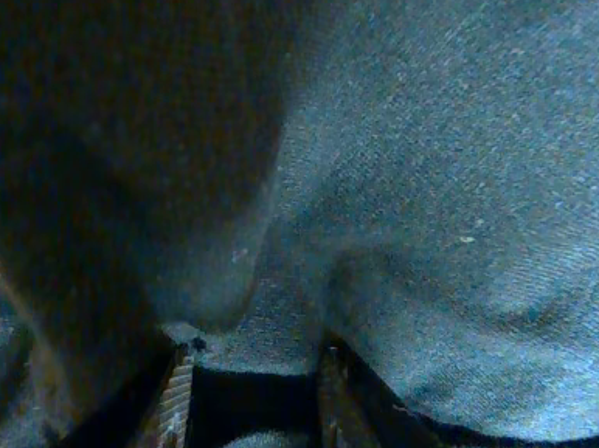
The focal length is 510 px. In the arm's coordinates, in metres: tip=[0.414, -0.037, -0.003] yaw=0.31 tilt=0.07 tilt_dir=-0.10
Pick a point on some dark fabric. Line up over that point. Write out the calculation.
Dark fabric: pixel (405, 120)
Going straight down, the gripper lands at: (253, 361)
Gap right in the image ≈ 0.022 m
Gap up in the image ≈ 0.049 m
Image right, in the arm's axes = (cos(yaw), sin(yaw)) = (cos(0.31), sin(0.31)) = (0.952, 0.305)
Image up, in the arm's axes = (-sin(yaw), cos(yaw)) = (-0.305, 0.952)
Move = gap right × image right + gap up × image up = 0.022 × (0.952, 0.305) + 0.049 × (-0.305, 0.952) = (0.006, 0.053) m
Goal = tip + move = (0.414, -0.037) + (0.006, 0.053) = (0.420, 0.016) m
Length of the move = √(0.006² + 0.053²) = 0.053 m
Lined up to begin with (within 0.02 m)? 0.053 ≥ 0.02, so no
